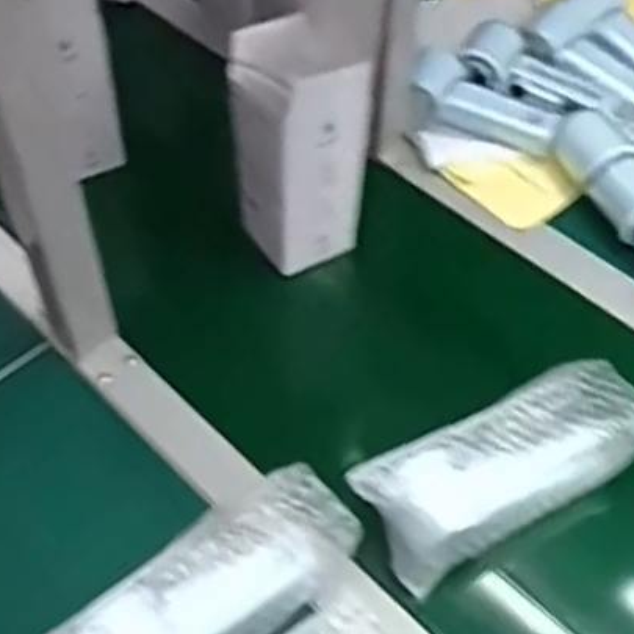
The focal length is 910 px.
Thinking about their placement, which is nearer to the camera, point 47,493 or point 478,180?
point 47,493

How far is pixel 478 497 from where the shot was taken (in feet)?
1.98

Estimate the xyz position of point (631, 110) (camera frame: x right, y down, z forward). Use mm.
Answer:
(281, -185, 829)

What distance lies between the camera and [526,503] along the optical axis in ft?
2.00

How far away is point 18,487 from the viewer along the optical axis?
2.230 ft

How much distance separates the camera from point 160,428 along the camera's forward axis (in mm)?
714

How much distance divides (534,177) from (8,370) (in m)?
0.48

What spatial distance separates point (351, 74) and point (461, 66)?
9.61 inches

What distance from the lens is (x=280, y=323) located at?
1013mm

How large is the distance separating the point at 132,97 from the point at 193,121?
0.09 meters

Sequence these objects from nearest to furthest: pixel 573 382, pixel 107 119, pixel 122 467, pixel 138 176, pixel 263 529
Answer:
pixel 263 529 < pixel 573 382 < pixel 122 467 < pixel 107 119 < pixel 138 176

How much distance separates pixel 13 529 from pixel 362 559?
0.27m

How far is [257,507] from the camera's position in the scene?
0.57 meters

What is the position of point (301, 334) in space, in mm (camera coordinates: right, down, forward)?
(-18, 19, 1018)

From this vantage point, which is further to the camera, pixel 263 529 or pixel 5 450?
pixel 5 450

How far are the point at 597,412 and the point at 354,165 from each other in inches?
10.22

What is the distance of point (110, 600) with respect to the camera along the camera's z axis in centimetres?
52.1

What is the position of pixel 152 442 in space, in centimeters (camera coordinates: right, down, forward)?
(-13.1, 10.0, 71.6)

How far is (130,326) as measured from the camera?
3.343ft

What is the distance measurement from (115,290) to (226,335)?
0.14 m

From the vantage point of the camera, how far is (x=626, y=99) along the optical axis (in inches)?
32.83

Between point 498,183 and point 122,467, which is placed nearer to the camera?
point 122,467

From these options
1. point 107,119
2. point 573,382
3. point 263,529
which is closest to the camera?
point 263,529
